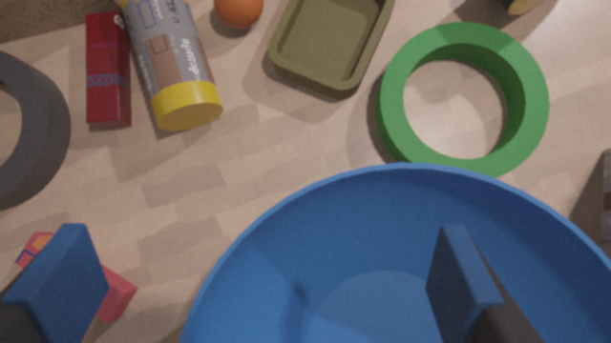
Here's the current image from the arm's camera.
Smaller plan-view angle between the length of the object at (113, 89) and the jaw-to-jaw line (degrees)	85 deg
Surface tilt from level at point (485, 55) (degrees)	90 deg
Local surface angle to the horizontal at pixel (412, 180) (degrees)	71 deg
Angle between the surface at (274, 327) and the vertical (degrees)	50 deg
